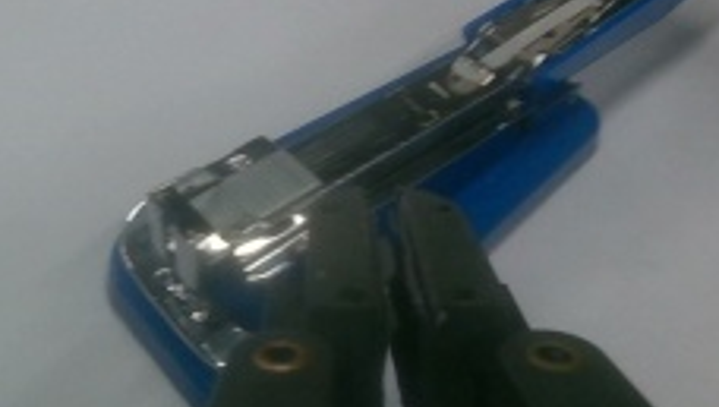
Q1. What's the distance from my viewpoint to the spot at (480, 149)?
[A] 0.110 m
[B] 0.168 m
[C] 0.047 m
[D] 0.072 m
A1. [B] 0.168 m

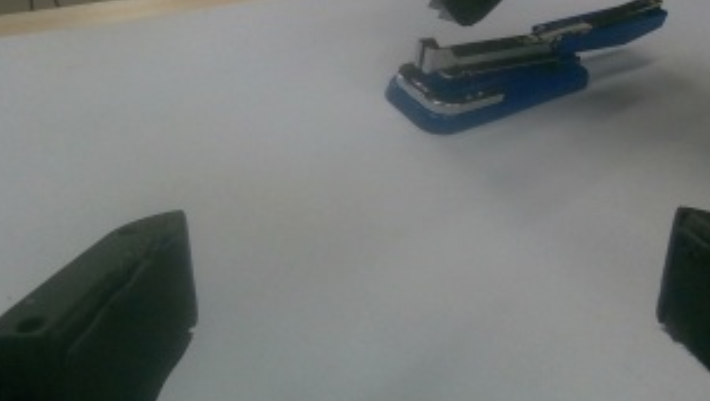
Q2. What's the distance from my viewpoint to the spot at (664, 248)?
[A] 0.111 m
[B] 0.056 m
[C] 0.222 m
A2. [C] 0.222 m

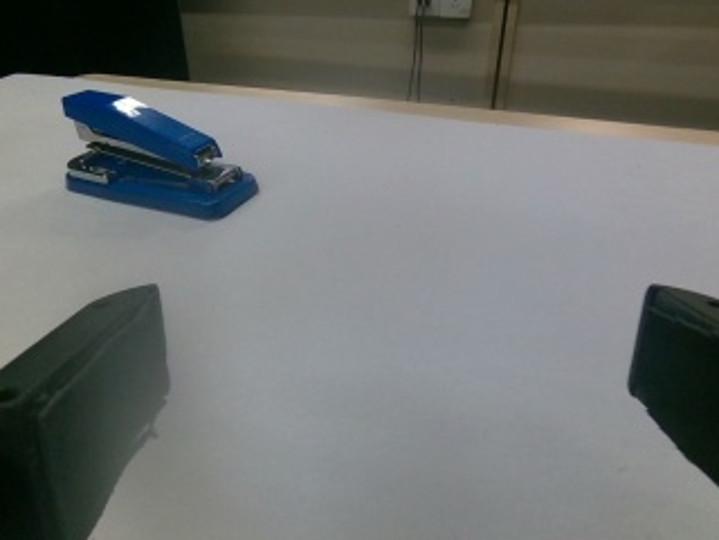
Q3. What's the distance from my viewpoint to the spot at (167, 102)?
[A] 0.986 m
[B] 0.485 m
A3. [B] 0.485 m

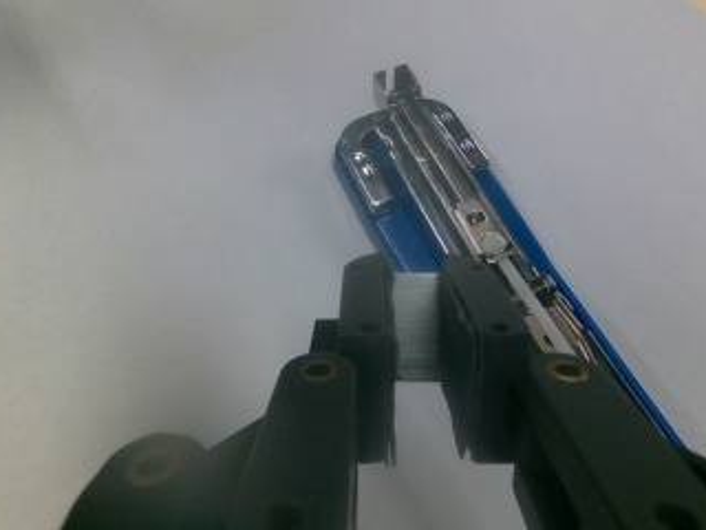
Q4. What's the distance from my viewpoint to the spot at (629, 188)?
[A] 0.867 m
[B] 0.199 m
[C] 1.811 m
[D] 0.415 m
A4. [B] 0.199 m

